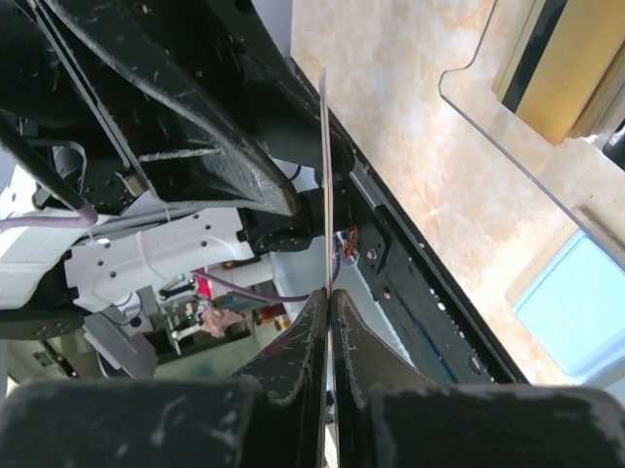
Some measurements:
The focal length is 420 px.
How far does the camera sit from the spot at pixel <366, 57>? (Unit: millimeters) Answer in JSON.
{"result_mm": 445}
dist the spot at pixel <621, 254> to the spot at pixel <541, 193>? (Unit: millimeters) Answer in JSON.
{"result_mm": 64}
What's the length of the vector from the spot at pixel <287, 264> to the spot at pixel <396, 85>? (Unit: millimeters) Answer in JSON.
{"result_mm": 628}
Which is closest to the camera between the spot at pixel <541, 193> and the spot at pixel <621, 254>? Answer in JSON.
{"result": "spot at pixel <621, 254>"}
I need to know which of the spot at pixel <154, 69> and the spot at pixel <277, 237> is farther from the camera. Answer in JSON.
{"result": "spot at pixel <277, 237>"}
